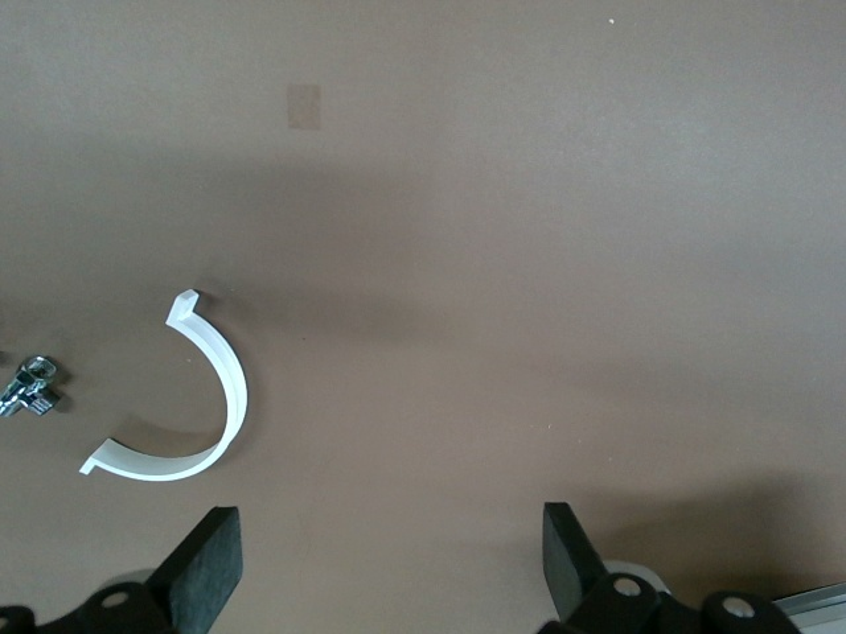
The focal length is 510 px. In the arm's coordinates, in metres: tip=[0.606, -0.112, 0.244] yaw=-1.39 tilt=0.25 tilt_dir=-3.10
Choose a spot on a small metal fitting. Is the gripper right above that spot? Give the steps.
Small metal fitting: pixel (27, 383)
Where the gripper would land: (424, 295)
Offset right in the image: about -0.334 m
Offset up in the image: about -0.069 m
Image right, in the arm's axes = (cos(yaw), sin(yaw)) = (cos(-1.39), sin(-1.39)) = (0.180, -0.984)
Image up, in the arm's axes = (-sin(yaw), cos(yaw)) = (0.984, 0.180)
Move = offset right * image right + offset up * image up = -0.334 * (0.180, -0.984) + (-0.069) * (0.984, 0.180) = (-0.128, 0.316) m
Goal = tip + move = (0.606, -0.112) + (-0.128, 0.316) = (0.478, 0.204) m
Distance to move = sqrt((-0.128)^2 + 0.316^2) = 0.341 m
Lined up (within 0.02 m)? 0.341 >= 0.02, so no
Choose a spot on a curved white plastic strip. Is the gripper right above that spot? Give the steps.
Curved white plastic strip: pixel (237, 396)
Where the gripper would land: (424, 295)
Offset right in the image: about -0.157 m
Offset up in the image: about -0.083 m
Image right, in the arm's axes = (cos(yaw), sin(yaw)) = (cos(-1.39), sin(-1.39)) = (0.180, -0.984)
Image up, in the arm's axes = (-sin(yaw), cos(yaw)) = (0.984, 0.180)
Move = offset right * image right + offset up * image up = -0.157 * (0.180, -0.984) + (-0.083) * (0.984, 0.180) = (-0.110, 0.140) m
Goal = tip + move = (0.606, -0.112) + (-0.110, 0.140) = (0.496, 0.028) m
Distance to move = sqrt((-0.110)^2 + 0.140^2) = 0.178 m
Lined up (within 0.02 m)? 0.178 >= 0.02, so no
